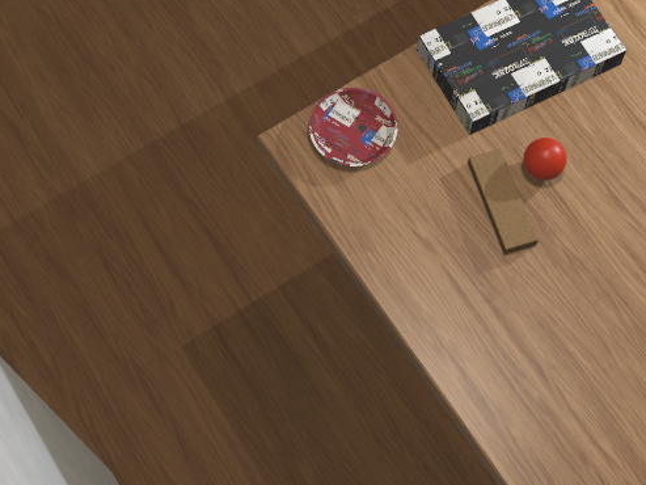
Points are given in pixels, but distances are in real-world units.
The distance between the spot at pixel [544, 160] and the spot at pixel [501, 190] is 5.2 cm.
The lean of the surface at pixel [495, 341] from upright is 90°.
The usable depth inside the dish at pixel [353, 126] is 1.0 cm.
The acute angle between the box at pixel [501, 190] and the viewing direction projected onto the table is 15°.
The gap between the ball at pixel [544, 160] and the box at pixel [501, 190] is 1.5 cm.
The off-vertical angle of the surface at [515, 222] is 90°.
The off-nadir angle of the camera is 22°.
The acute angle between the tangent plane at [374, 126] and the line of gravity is 90°.
